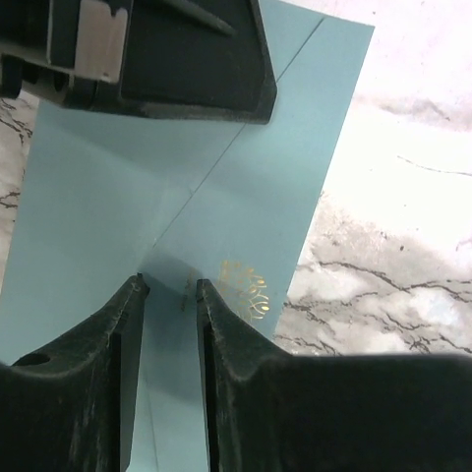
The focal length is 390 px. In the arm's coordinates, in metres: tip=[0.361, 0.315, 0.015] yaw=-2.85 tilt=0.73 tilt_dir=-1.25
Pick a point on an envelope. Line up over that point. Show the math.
Envelope: at (183, 202)
Going straight down, the gripper lands at: (173, 286)
Offset right in the image ≈ 0.005 m
Offset up in the image ≈ 0.033 m
Image right, in the arm's axes = (cos(yaw), sin(yaw)) = (cos(-2.85), sin(-2.85)) = (-0.958, -0.287)
Image up, in the arm's axes = (-sin(yaw), cos(yaw)) = (0.287, -0.958)
Move = offset right × image right + offset up × image up = 0.005 × (-0.958, -0.287) + 0.033 × (0.287, -0.958) = (0.005, -0.033) m
New position = tip + move = (0.361, 0.315) + (0.005, -0.033) = (0.366, 0.282) m
Distance to move = √(0.005² + (-0.033)²) = 0.033 m
Already lined up (within 0.02 m)? 0.033 ≥ 0.02, so no
